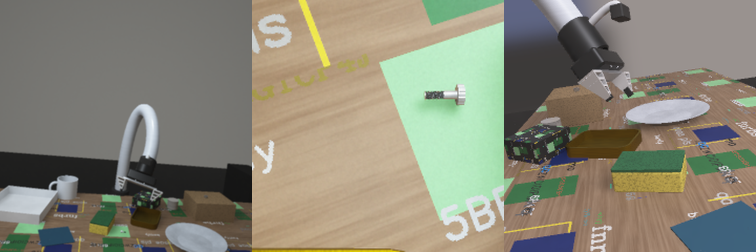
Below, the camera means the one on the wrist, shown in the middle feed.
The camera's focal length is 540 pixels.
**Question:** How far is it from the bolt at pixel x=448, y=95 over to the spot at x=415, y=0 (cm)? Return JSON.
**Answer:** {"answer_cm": 4.9}

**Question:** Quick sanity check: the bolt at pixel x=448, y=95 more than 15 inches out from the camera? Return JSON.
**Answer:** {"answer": false}

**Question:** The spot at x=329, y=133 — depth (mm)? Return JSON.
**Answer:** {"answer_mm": 244}

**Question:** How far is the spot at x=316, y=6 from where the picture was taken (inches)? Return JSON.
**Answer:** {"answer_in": 10.0}

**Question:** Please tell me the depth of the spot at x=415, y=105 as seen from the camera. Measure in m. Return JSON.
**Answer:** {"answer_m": 0.248}

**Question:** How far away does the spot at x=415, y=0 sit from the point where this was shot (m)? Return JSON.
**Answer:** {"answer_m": 0.258}

